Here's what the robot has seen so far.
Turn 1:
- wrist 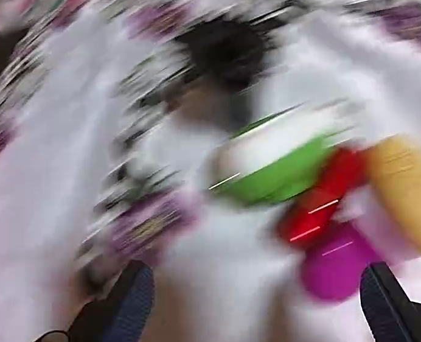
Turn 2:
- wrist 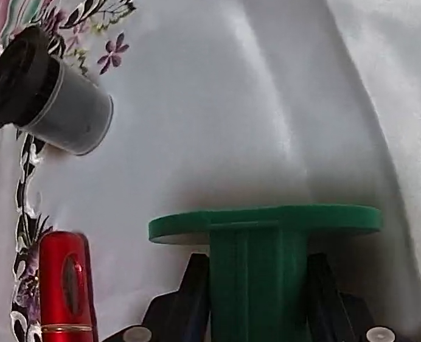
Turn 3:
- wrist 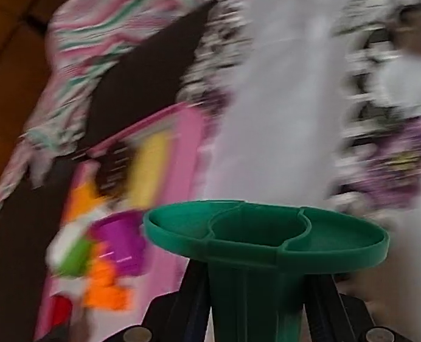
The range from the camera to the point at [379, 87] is 22 cm.
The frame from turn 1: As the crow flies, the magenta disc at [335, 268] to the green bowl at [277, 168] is 6 cm.
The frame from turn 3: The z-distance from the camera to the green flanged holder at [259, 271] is 10 cm.
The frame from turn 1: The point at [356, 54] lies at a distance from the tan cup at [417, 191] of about 13 cm.
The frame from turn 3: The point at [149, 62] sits 49 cm from the camera.
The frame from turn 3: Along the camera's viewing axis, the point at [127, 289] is 30 cm out.
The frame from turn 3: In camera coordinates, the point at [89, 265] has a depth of 34 cm.
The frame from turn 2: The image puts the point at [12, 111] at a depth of 16 cm.
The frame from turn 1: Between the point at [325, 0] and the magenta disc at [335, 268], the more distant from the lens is the point at [325, 0].
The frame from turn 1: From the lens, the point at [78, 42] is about 35 cm away.
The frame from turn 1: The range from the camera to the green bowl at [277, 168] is 18 cm.
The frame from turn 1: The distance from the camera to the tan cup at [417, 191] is 18 cm.
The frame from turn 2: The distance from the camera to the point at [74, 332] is 16 cm.
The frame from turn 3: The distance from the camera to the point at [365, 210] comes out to 19 cm.
